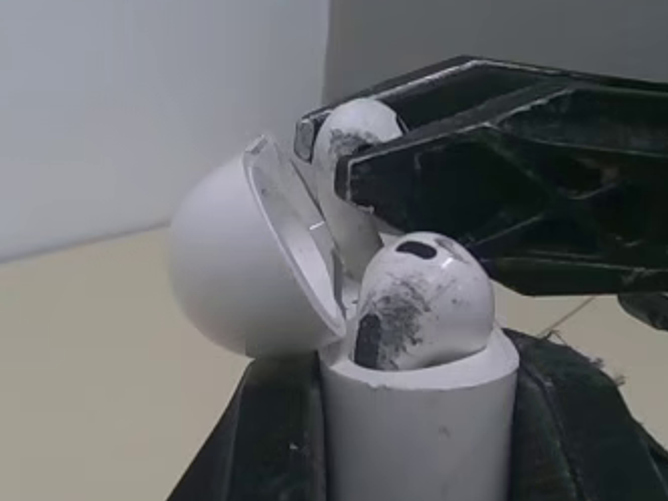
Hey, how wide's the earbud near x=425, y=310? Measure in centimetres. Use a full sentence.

The width of the earbud near x=425, y=310 is 1.4 cm.

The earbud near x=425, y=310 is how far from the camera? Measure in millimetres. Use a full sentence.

The earbud near x=425, y=310 is at a depth of 77 mm.

